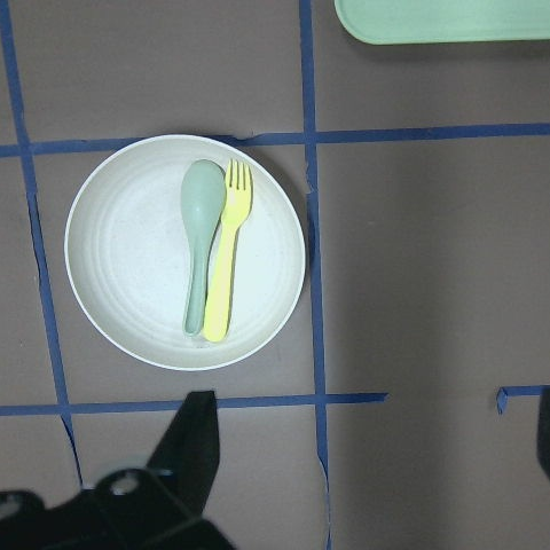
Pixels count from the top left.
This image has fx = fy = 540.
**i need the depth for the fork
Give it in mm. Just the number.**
456

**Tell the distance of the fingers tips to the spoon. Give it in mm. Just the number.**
335

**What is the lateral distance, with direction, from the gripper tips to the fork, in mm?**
left: 112

